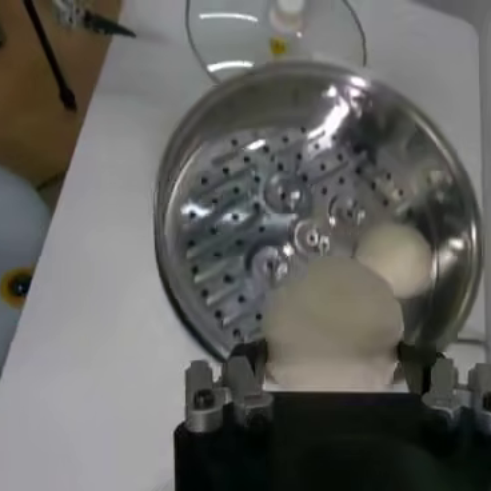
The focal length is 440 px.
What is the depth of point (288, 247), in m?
0.430
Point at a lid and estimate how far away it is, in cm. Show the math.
Pixel: (247, 32)
Endpoints: (190, 40), (363, 40)
Span in the image = 363 - 190 = 173 px
Real span: about 28.5 cm
Depth = focal length * real span / span in the image = 440 * 28.5 / 173 = 72.5 cm
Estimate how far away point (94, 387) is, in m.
0.477
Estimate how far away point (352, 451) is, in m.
0.134
